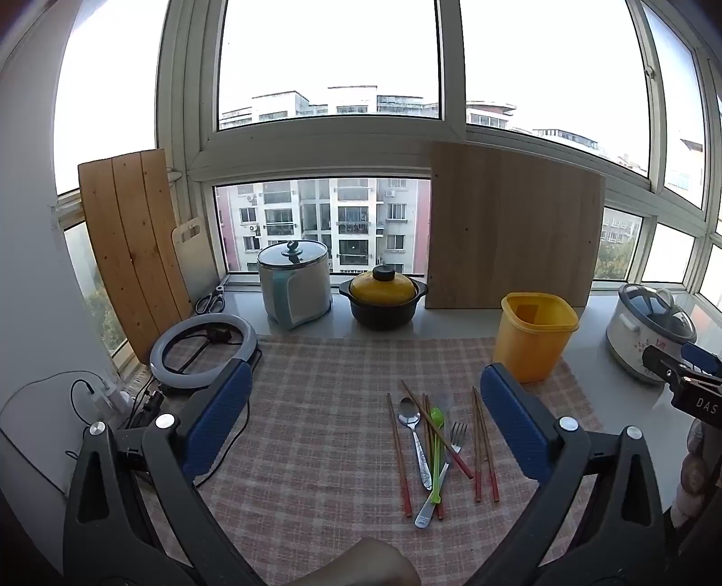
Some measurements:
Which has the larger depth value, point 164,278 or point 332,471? point 164,278
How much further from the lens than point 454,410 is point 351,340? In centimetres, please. 17.4 centimeters
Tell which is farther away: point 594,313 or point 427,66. point 594,313
